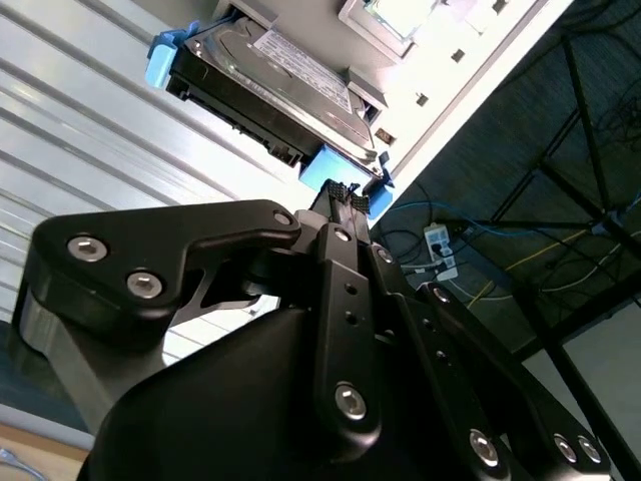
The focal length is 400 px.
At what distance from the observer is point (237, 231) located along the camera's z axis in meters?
0.098

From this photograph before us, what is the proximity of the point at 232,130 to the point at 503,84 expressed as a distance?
995mm

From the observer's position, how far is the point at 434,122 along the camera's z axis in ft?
1.059

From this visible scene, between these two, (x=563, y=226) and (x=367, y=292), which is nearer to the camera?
(x=367, y=292)

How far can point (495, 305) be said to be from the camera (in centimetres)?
147.6

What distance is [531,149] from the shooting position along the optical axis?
3.815 ft

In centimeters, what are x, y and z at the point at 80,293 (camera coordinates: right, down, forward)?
(-4.0, 0.9, 6.6)

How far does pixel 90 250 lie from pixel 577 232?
1.520m

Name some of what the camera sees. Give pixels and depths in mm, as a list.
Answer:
- disk (259, 91): 162 mm

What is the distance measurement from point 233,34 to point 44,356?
163 millimetres

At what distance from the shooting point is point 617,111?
109.8cm

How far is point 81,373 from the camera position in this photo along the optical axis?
67 mm

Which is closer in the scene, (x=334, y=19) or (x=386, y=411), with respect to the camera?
(x=386, y=411)

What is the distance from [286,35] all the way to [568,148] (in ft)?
3.801

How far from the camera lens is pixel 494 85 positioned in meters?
0.304

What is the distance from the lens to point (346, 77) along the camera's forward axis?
281mm

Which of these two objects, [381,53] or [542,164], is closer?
[381,53]

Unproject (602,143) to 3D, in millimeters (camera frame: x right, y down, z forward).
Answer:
(831, -277, 1148)
